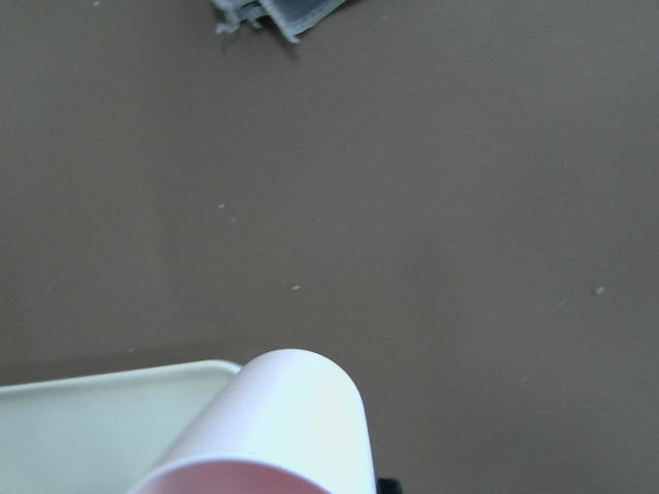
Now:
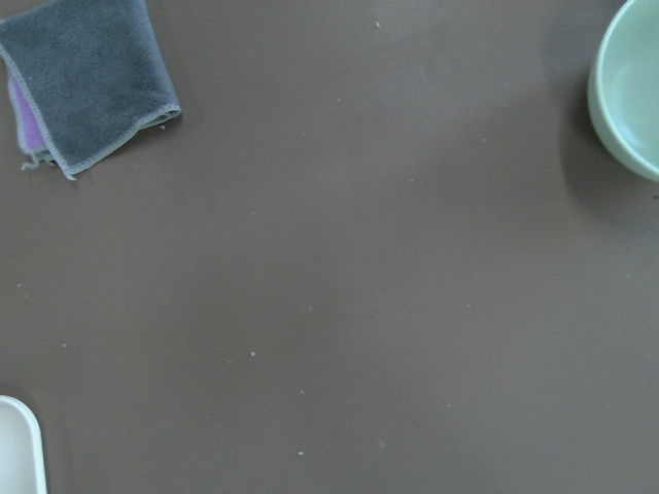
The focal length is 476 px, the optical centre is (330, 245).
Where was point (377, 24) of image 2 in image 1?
out of view
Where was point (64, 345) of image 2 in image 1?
[294, 287]
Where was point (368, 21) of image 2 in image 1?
out of view
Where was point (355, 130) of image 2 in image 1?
out of view
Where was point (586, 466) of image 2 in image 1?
out of view
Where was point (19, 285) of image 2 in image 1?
[221, 207]
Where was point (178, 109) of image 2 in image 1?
out of view
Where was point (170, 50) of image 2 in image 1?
out of view
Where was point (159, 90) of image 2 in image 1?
out of view
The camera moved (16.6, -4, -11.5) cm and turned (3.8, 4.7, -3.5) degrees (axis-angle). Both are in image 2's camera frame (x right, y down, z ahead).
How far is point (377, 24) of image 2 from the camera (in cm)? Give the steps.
Match in image 1: out of view, so can't triangulate
Depth ≈ 35.4 cm
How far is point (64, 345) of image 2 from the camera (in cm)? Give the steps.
Match in image 1: (294, 287)
Lens distortion: small
Without the rotation = (294, 287) rotated by (-3.8, -4.7, 3.5) degrees = (250, 316)
Parallax in x = 250 − 64 = 186 px
Pixels from centre = 250 − 330 = -80 px
Depth = (focal length × move right − pixels from centre × move ahead) ÷ parallax = (476 × 16.6 − (-80) × (-11.5)) ÷ 186 = (7901.6 − 920) ÷ 186 = 6981.6 ÷ 186 = 37.5 cm
